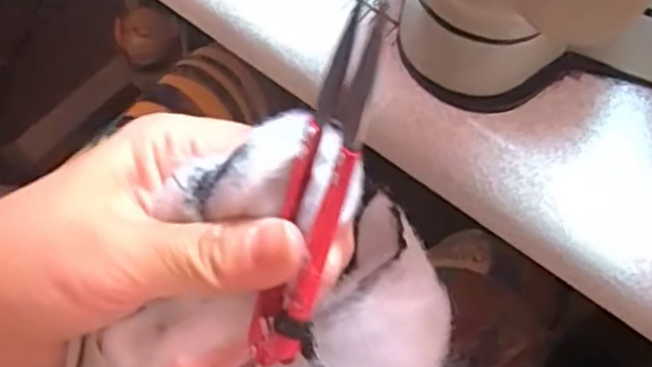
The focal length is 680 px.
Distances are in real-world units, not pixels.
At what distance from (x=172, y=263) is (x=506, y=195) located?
0.168m

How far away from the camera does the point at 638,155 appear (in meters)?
0.290

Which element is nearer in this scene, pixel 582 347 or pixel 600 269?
pixel 600 269

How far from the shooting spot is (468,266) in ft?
1.480

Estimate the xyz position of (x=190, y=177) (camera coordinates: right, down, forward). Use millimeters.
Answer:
(-36, -1, 180)

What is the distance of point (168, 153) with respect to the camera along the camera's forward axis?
196 millimetres

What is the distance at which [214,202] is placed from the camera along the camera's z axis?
180mm

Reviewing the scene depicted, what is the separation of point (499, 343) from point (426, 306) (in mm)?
222

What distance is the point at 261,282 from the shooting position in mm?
174

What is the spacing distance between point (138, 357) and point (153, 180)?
0.050m

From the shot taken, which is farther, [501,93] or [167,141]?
[501,93]

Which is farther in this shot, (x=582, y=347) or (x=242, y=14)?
(x=582, y=347)

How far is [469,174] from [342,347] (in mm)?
118

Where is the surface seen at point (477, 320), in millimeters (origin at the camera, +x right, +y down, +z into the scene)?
(94, 85, 421)

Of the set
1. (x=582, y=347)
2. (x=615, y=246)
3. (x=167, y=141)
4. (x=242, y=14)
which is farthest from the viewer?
(x=582, y=347)

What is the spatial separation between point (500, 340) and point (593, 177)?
0.166 m

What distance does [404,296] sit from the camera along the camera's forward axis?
21.1 centimetres

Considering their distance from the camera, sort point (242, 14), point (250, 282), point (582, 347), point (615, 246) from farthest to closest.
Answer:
point (582, 347), point (242, 14), point (615, 246), point (250, 282)

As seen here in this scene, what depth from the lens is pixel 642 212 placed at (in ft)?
0.917

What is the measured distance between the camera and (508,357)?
0.415m

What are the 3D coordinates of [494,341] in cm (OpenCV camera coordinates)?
(10.3, 9.7, 41.7)

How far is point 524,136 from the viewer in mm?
292

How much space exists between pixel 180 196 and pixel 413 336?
0.293 ft
